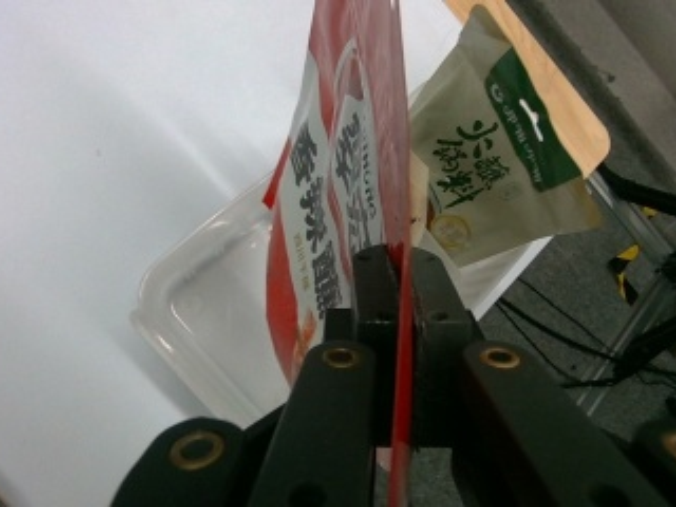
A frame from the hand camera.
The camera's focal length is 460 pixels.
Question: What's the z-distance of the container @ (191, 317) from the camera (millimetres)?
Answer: The estimated depth of the container @ (191, 317) from the camera is 313 millimetres.

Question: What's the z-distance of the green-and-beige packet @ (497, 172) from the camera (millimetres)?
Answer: The estimated depth of the green-and-beige packet @ (497, 172) from the camera is 280 millimetres.

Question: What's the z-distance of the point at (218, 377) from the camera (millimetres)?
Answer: The estimated depth of the point at (218, 377) from the camera is 311 millimetres.

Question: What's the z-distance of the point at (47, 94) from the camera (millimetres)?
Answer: The estimated depth of the point at (47, 94) from the camera is 314 millimetres.

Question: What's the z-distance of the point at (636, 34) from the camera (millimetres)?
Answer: The estimated depth of the point at (636, 34) from the camera is 1391 millimetres.

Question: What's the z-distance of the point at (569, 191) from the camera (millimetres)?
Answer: The estimated depth of the point at (569, 191) from the camera is 229 millimetres.

